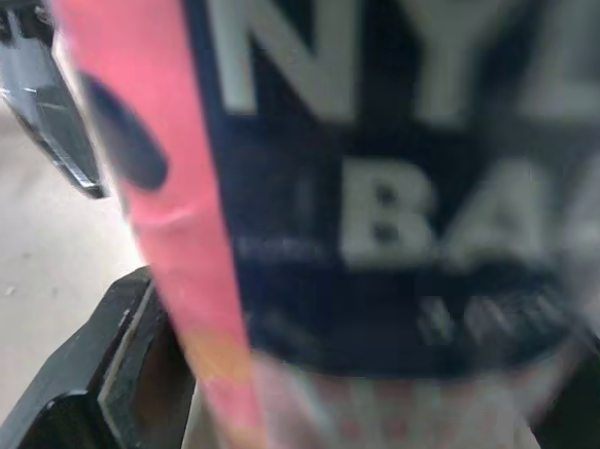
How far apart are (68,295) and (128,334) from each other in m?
0.056

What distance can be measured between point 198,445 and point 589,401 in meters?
0.071

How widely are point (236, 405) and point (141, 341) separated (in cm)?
1.8

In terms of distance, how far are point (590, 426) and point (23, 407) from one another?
0.084m

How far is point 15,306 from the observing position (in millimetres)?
102

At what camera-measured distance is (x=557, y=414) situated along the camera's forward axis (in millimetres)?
66

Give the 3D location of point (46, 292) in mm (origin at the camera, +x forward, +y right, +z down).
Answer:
(106, -68, 18)

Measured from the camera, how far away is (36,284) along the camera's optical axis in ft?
0.355

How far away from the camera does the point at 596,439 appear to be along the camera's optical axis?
6.1 cm

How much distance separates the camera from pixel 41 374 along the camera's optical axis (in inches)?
2.23

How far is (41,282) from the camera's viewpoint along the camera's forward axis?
10.9 centimetres

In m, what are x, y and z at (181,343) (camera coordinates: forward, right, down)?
(0.069, -0.020, 0.021)

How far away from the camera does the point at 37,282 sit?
10.9cm

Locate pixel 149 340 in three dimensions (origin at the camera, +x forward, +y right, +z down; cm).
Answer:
(6.1, -2.3, 1.8)

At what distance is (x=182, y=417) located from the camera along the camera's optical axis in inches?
2.80

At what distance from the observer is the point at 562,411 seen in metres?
0.065
